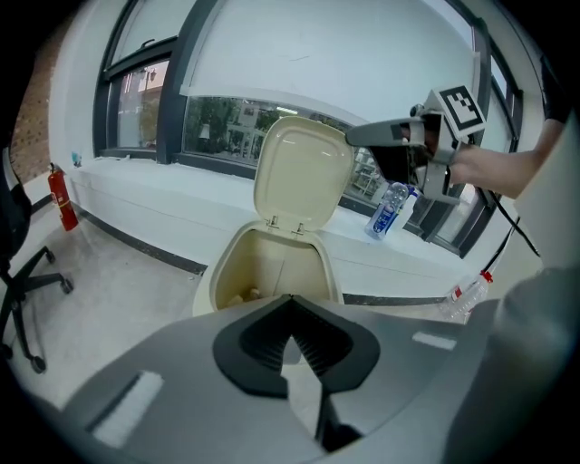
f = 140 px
* **depth to the point at (363,111):** 47.4 cm
* **depth to the point at (412,257):** 45.8 cm
* **depth to the point at (182,209):** 37.7 cm
* **depth to the point at (178,174):** 45.6 cm
* **depth to the point at (285,190):** 29.8 cm
* **depth to the point at (176,133):** 49.4 cm
